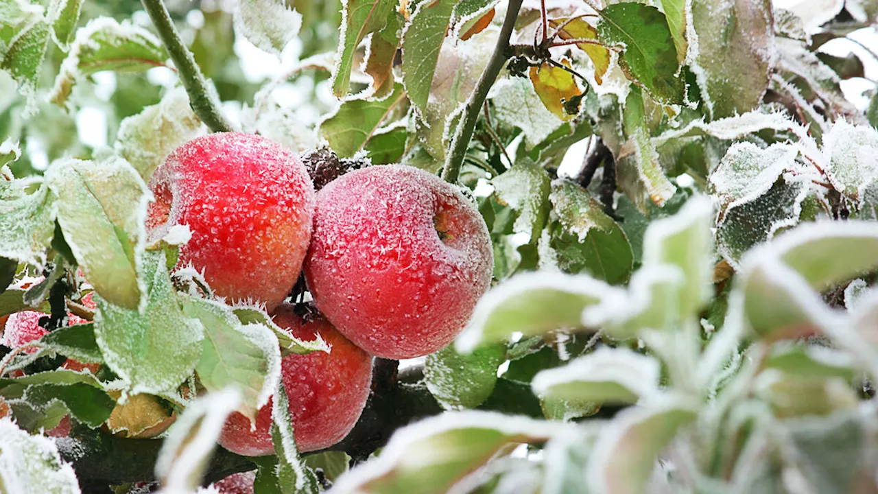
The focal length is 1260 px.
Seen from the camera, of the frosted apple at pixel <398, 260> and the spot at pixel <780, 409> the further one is the frosted apple at pixel <398, 260>.
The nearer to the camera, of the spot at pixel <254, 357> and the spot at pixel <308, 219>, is the spot at pixel <254, 357>.
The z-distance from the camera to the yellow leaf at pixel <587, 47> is 23.2 inches.
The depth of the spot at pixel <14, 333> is 22.1 inches.
